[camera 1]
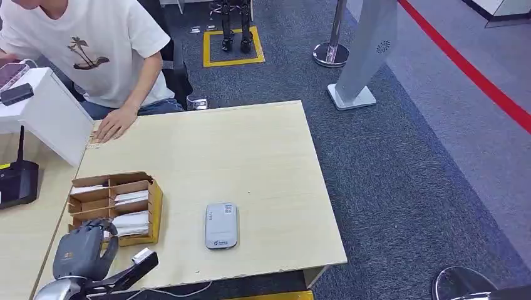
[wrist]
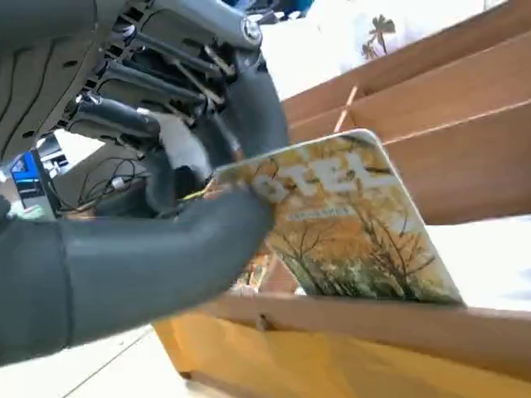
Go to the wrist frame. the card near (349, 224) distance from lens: 9.3cm
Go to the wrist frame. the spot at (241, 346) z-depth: 16.0cm
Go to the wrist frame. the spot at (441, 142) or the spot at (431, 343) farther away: the spot at (441, 142)
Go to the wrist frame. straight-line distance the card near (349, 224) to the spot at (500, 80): 13.2cm
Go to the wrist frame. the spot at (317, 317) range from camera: 12.2cm
